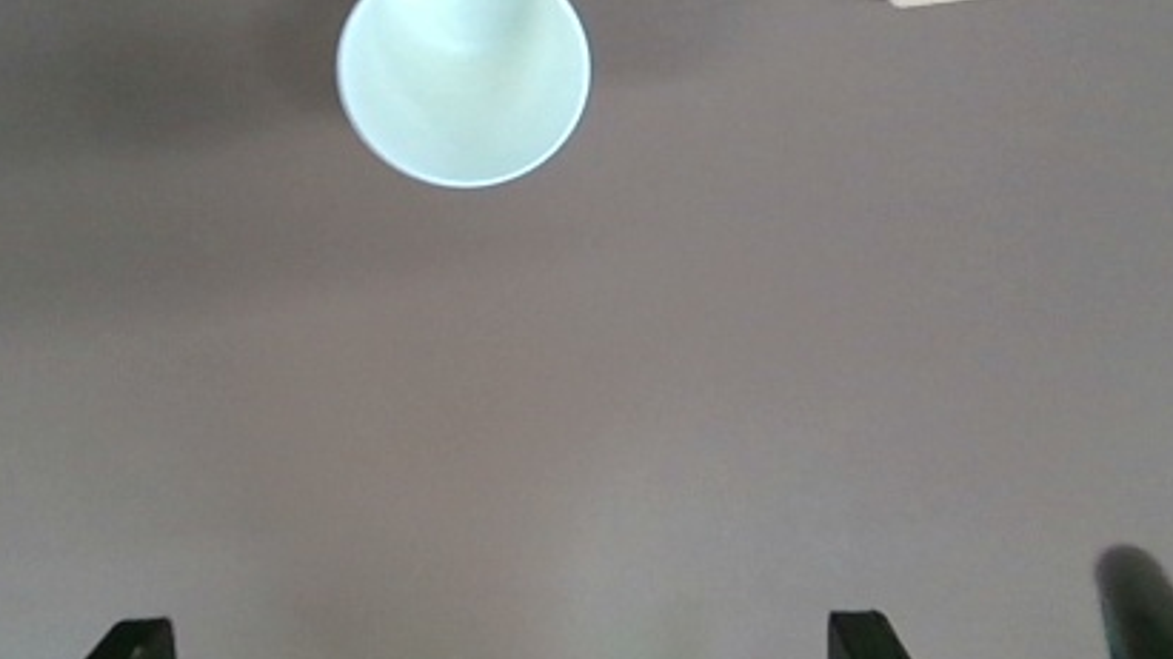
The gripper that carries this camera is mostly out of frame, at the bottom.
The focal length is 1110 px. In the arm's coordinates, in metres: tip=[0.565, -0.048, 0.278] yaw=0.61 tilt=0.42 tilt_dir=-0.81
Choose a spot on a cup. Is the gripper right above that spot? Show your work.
Cup: at (463, 67)
Where the gripper would land: (482, 11)
Offset right in the picture: about -0.008 m
Offset up in the picture: about -0.019 m
Picture right, in the arm's axes = (cos(yaw), sin(yaw)) = (cos(0.61), sin(0.61)) = (0.820, 0.573)
Picture up, in the arm's axes = (-sin(yaw), cos(yaw)) = (-0.573, 0.820)
Move = offset right * picture right + offset up * picture up = -0.008 * (0.820, 0.573) + (-0.019) * (-0.573, 0.820) = (0.004, -0.020) m
Goal = tip + move = (0.565, -0.048) + (0.004, -0.020) = (0.569, -0.068) m
Length of the move = sqrt(0.004^2 + (-0.020)^2) = 0.02040 m
Lined up (within 0.02 m)? 0.02040 >= 0.02, so no
